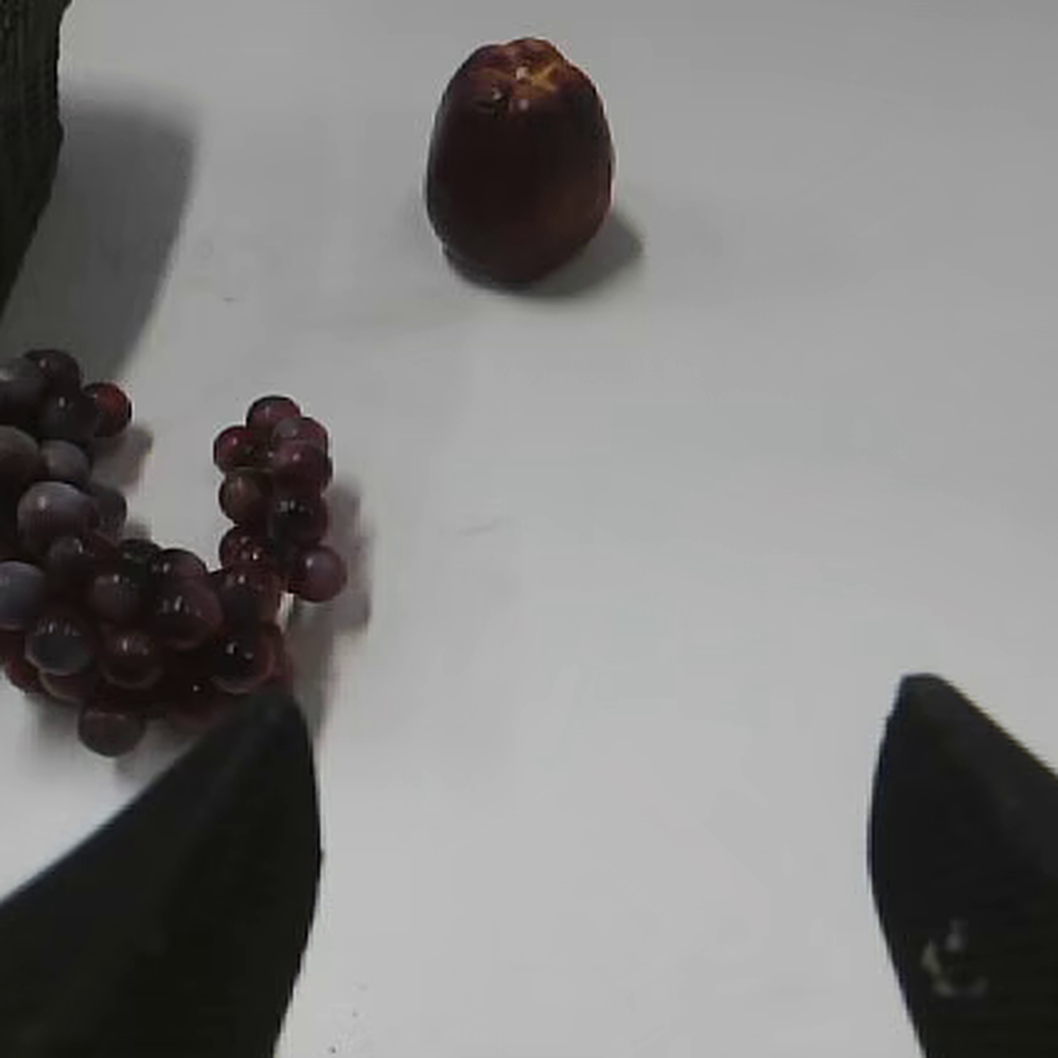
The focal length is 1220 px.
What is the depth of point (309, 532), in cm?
34.4
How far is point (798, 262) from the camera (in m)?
0.445
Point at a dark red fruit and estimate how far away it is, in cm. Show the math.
Position in the image: (525, 160)
Edges: (520, 40), (520, 289)
Size in pixels = 289 − 40 = 249 px
Actual size ≈ 8.1 cm
Distance = focal length × actual size / size in pixels = 1220 × 8.1 / 249 = 39.7 cm
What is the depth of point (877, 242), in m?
0.449
